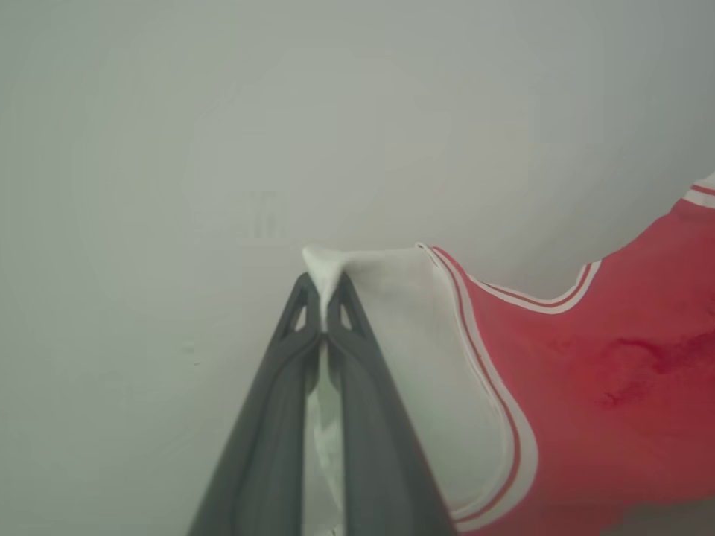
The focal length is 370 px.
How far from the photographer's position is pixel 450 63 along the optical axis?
12.20 inches

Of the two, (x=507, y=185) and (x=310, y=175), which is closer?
(x=310, y=175)

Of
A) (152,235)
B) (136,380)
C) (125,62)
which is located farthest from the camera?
(136,380)

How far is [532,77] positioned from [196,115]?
298 millimetres

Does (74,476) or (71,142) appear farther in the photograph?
(74,476)

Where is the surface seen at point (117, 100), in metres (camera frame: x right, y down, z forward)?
(-0.185, -0.130, 0.260)

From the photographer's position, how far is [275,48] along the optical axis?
0.899 feet

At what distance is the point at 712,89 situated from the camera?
0.39 m

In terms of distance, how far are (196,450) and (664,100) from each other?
63.2cm

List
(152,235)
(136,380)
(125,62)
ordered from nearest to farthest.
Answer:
(125,62) < (152,235) < (136,380)

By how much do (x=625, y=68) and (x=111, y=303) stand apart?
0.54m

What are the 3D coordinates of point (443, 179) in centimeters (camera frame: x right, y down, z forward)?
(8.0, -8.5, 34.8)

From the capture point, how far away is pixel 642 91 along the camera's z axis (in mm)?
363

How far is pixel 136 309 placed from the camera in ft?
1.06

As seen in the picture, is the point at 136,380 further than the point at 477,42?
Yes

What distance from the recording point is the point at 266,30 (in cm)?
26.7

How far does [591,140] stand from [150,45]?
409mm

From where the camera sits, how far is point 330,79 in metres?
0.29

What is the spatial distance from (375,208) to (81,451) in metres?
0.40

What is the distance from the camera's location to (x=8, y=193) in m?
0.26

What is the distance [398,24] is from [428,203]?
6.10 inches

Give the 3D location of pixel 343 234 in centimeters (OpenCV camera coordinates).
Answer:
(-1.4, -3.2, 34.5)

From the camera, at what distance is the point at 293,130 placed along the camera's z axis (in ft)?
0.98
